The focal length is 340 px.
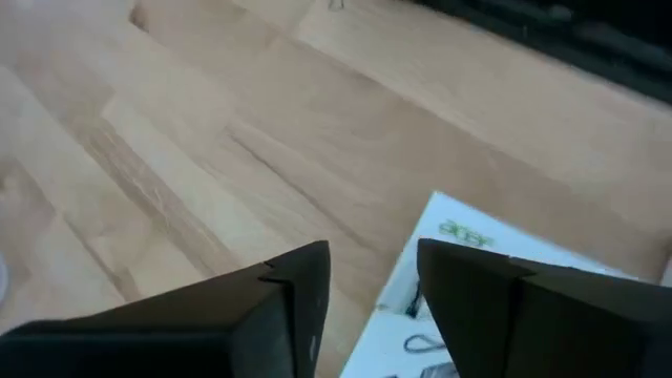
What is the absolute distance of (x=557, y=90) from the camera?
14.1 centimetres

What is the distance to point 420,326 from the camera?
0.428 ft

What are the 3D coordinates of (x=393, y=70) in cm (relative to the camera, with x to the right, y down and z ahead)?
(2.7, -6.0, 16.7)

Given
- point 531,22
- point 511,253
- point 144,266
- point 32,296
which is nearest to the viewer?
point 511,253

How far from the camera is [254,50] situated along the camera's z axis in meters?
0.199

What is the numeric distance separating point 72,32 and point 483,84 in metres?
0.305

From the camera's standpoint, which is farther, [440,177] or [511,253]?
[440,177]

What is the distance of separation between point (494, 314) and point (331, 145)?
0.120 meters

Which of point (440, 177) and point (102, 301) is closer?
point (440, 177)

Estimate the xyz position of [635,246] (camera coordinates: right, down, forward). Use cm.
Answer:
(10.9, 2.0, 12.4)

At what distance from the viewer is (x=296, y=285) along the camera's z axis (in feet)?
0.224

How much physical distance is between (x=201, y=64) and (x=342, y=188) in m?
0.126

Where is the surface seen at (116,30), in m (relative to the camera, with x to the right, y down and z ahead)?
(-0.162, -0.118, 0.245)

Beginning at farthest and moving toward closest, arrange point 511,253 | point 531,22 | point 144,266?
point 144,266
point 531,22
point 511,253

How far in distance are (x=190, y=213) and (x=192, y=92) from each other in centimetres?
7.6

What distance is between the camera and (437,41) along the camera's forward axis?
16.2 centimetres

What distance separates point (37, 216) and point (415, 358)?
0.275 meters

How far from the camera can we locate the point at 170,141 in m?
0.210

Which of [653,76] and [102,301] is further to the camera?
[102,301]

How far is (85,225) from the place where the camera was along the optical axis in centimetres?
22.4

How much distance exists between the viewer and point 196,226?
0.193 meters

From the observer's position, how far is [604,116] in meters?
0.133
